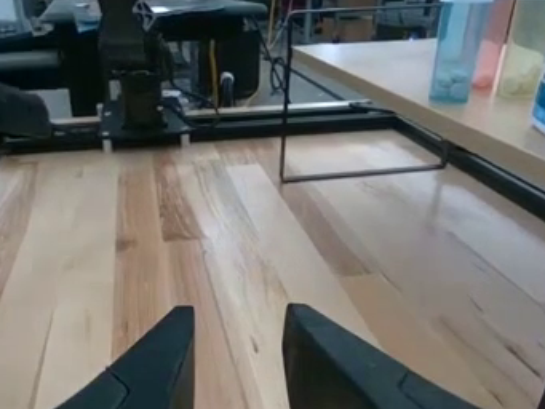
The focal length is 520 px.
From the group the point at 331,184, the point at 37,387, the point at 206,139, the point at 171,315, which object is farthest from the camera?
the point at 206,139

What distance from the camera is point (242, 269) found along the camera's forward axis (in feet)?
1.413

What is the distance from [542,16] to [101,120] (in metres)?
0.567

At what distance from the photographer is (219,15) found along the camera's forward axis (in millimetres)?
1023

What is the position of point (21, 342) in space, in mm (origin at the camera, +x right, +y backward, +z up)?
(-171, -329, -94)

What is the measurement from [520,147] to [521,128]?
30 mm

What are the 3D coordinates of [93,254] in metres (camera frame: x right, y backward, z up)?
(-0.159, -0.443, -0.044)

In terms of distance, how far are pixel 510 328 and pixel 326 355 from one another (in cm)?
33.7

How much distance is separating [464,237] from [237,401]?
28.9cm

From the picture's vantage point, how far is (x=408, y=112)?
1.112 feet

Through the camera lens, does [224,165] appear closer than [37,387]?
No

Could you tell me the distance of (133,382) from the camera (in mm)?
67

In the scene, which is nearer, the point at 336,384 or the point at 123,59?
the point at 336,384

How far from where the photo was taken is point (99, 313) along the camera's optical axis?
36.5cm

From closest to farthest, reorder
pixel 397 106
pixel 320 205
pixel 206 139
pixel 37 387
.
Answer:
pixel 37 387 < pixel 397 106 < pixel 320 205 < pixel 206 139

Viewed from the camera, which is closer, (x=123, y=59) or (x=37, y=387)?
(x=37, y=387)

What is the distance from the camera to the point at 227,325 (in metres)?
0.362

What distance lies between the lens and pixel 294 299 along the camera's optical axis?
0.393 m

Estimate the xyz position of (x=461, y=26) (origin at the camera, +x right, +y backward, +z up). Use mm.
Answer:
(104, -321, 100)

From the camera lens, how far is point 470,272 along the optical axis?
441 mm

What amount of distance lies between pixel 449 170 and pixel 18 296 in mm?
500

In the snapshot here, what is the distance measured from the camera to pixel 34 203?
53.4cm

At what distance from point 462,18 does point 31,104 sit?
25.9 centimetres
